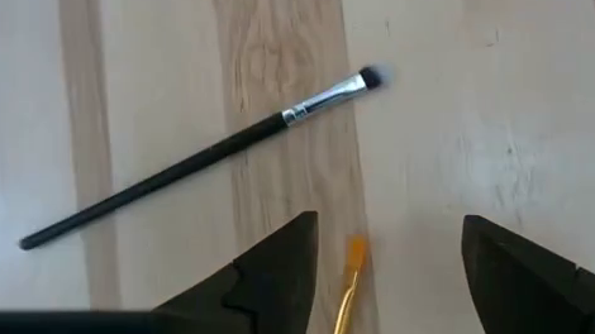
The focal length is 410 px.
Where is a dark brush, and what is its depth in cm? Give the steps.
Position in the image: (201, 158)
Opposite edges: (25, 250), (386, 69)
Span in pixels = √((386 − 25)² + (250 − 69)²) = 404 px
Actual span ≈ 14.3 cm
Distance = focal length × actual span ÷ span in pixels = 410 × 14.3 ÷ 404 = 14.5 cm
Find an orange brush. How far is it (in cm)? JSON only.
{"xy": [343, 305], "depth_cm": 13.7}
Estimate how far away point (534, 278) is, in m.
0.071
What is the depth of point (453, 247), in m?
0.137
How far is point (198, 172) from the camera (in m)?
0.144
